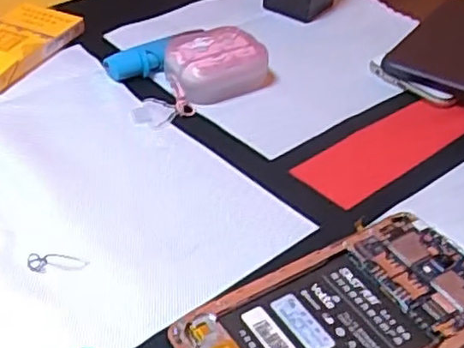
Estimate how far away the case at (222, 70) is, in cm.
43.8
